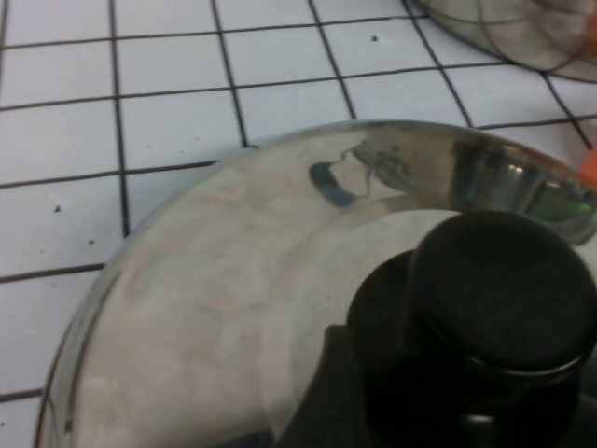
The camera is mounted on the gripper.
distance camera to the spot at pixel (122, 170) (millimeters)	212
the spot at pixel (37, 308) z-depth (millimeters)	176
the spot at pixel (538, 95) to the spot at pixel (149, 197) depth separation (millimeters)	51
farther object (the spot at pixel (432, 105) | the spot at pixel (173, 194))	spot at pixel (432, 105)
real distance the spot at pixel (149, 197) to the spot at pixel (37, 308) (millimeters)	54
sensor-to-spot at pixel (489, 102) distance (millimeters)	251
the spot at pixel (538, 95) distance from the spot at pixel (173, 194) (millimeters)	169
